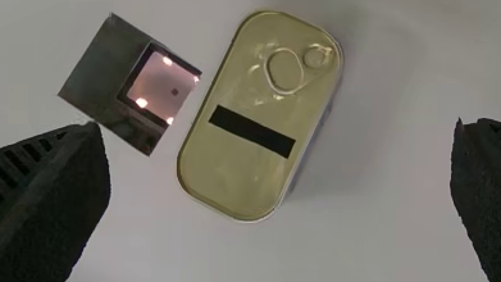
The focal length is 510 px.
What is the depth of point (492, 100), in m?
0.279
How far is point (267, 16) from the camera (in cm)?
25.0
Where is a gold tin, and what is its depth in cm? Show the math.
Position in the image: (268, 100)
Edge pixels: (216, 209), (305, 22)
Apparent size = √((305 − 216)² + (209 − 22)²) = 207 px
Actual size ≈ 10.0 cm
Distance from the camera = focal length × actual size ÷ apparent size = 510 × 10.0 ÷ 207 = 24.6 cm
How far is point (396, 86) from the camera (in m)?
0.286
